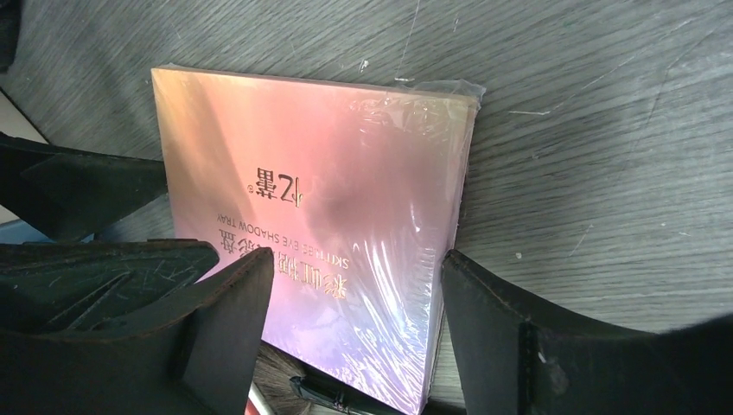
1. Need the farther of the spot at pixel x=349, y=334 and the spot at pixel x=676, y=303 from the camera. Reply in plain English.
Of the two, the spot at pixel x=349, y=334 and the spot at pixel x=676, y=303, the farther is the spot at pixel x=349, y=334.
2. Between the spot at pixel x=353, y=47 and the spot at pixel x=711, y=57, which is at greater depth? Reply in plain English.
Between the spot at pixel x=353, y=47 and the spot at pixel x=711, y=57, the more distant from the lens is the spot at pixel x=353, y=47.
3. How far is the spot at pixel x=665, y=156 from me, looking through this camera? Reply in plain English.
The distance from the camera to the spot at pixel x=665, y=156 is 11.1 cm.
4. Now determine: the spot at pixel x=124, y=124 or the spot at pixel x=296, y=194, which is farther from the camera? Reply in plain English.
Comparing the spot at pixel x=296, y=194 and the spot at pixel x=124, y=124, the more distant object is the spot at pixel x=124, y=124.
